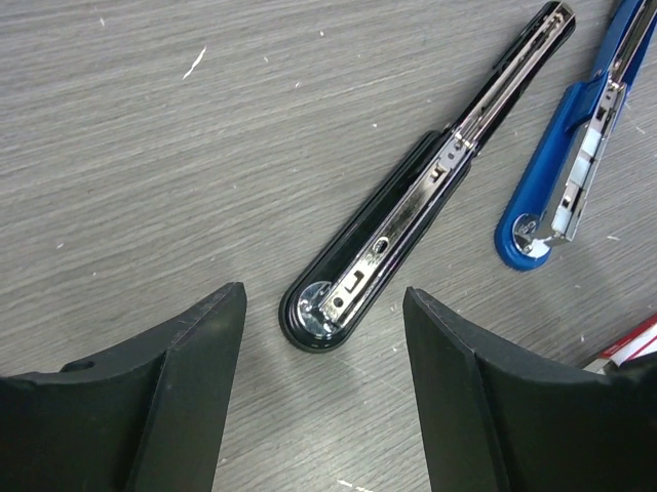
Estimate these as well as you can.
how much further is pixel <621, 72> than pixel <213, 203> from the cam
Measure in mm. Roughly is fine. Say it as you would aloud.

Fifty-three millimetres

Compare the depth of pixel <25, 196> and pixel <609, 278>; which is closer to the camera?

Pixel <25, 196>

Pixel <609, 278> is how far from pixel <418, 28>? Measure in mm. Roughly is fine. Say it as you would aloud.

Two hundred fifteen millimetres

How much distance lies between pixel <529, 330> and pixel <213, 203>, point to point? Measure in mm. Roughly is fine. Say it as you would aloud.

Two hundred four millimetres

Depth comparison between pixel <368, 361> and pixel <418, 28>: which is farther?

Pixel <418, 28>

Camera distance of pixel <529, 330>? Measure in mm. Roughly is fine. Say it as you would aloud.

Two hundred forty-seven millimetres

